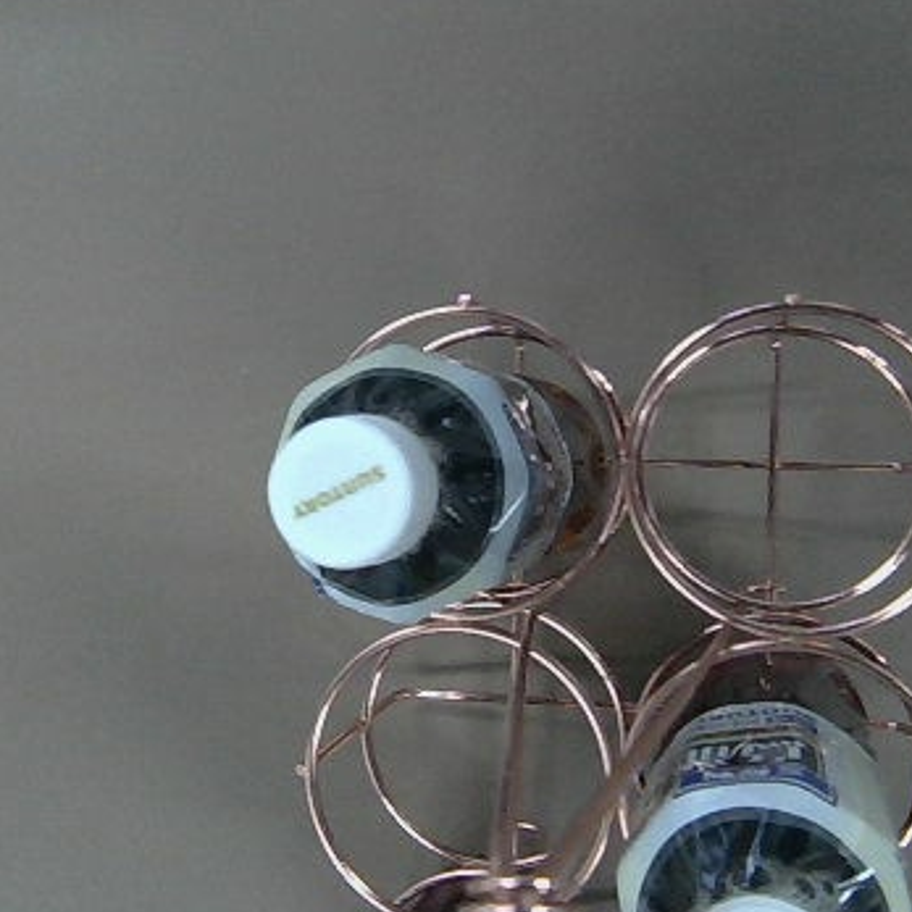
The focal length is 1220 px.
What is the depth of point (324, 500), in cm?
26.2
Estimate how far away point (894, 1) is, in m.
0.445
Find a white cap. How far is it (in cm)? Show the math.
Pixel: (353, 482)
Endpoints: (269, 492), (437, 492)
Apparent size = 437 - 269 = 168 px
Physical size ≈ 3.6 cm
Distance = focal length × physical size / apparent size = 1220 × 3.6 / 168 = 26.1 cm
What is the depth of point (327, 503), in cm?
26.2
